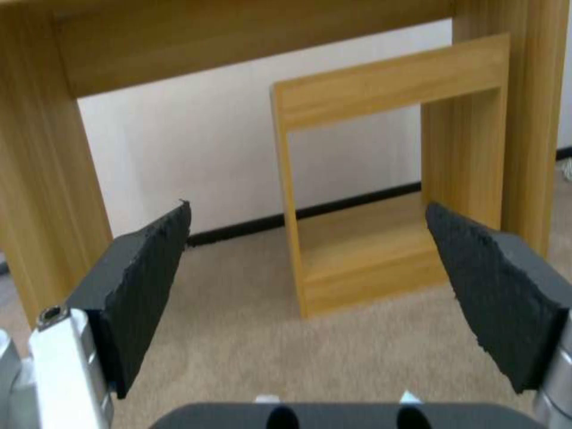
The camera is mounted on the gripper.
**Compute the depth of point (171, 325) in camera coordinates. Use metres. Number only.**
0.860

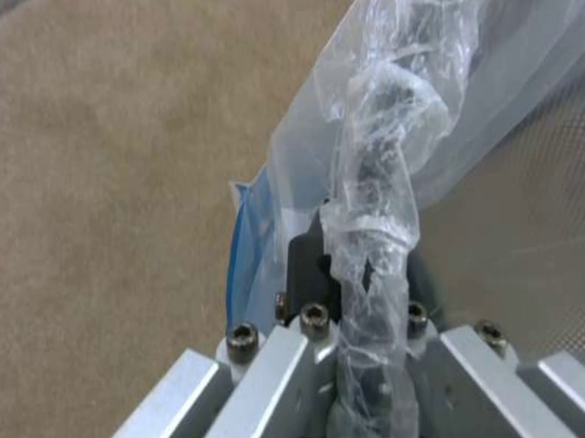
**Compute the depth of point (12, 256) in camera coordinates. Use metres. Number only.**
0.417

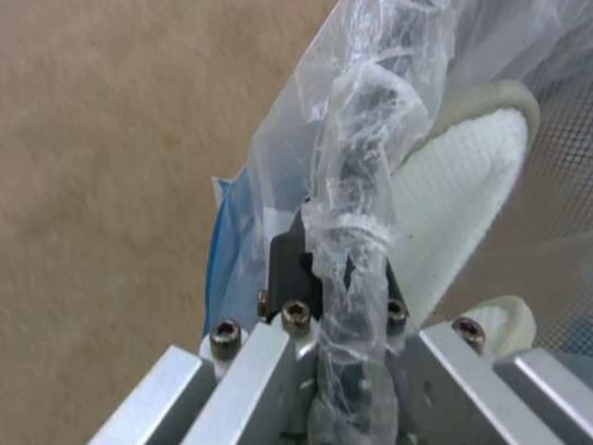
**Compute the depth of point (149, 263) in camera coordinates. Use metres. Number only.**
0.422

